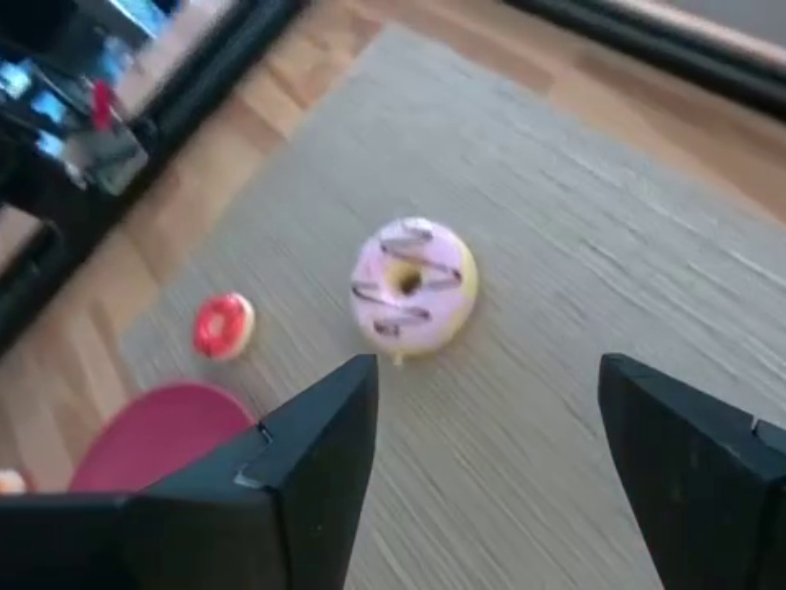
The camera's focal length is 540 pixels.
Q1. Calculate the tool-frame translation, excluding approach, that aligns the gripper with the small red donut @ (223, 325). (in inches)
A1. It's 6.7 inches left and 3.9 inches down in the gripper's frame.

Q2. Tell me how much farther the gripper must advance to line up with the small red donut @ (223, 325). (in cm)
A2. 24.9 centimeters more.

